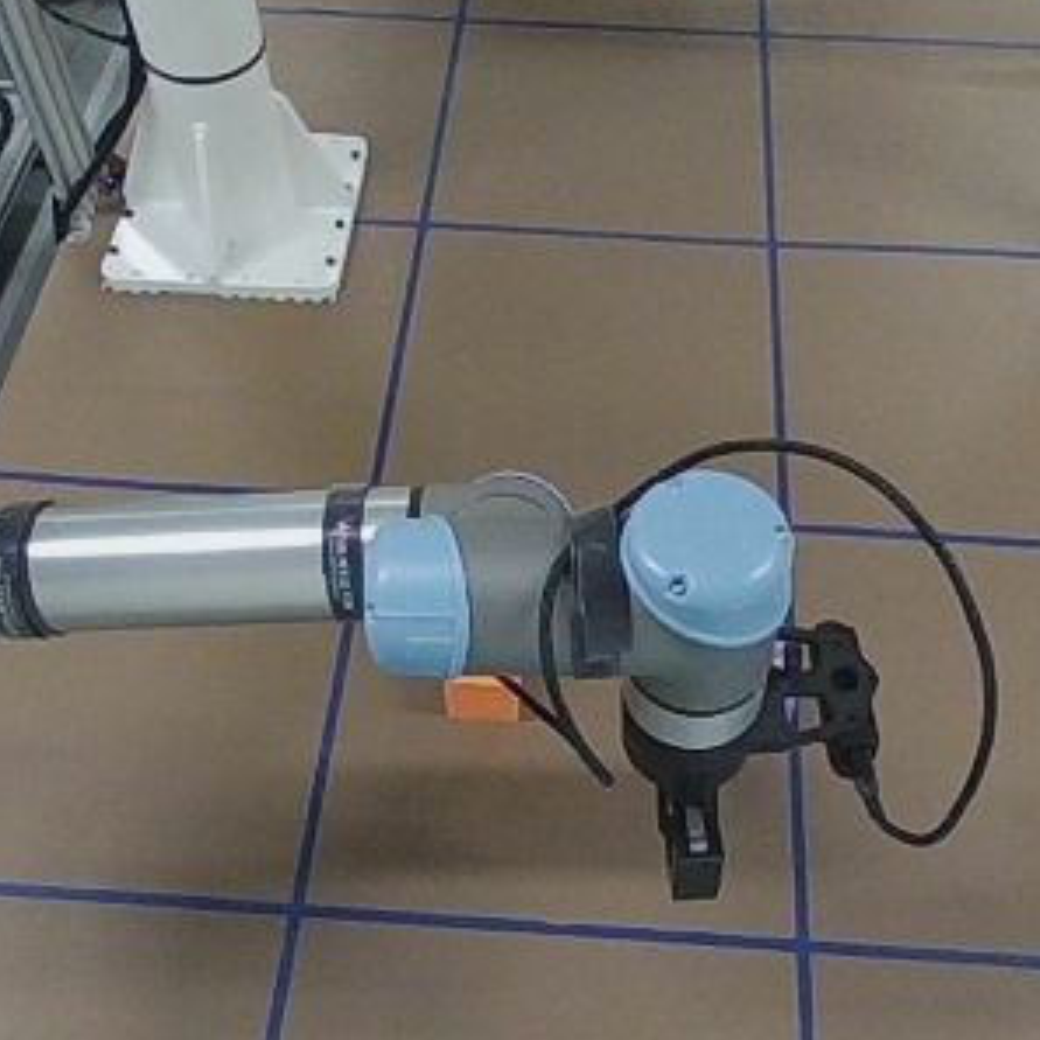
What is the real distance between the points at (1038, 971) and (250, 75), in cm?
108.4
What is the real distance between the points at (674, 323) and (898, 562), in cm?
36.4
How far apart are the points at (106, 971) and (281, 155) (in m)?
0.847
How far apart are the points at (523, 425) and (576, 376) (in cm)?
8.8
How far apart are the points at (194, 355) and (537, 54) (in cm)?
65.2
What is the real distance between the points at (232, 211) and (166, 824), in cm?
67.8
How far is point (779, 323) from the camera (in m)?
1.393
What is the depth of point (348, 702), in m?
1.125
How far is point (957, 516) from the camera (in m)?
1.250
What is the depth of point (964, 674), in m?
1.148
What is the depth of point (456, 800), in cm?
107.4
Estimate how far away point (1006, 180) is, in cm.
152.9
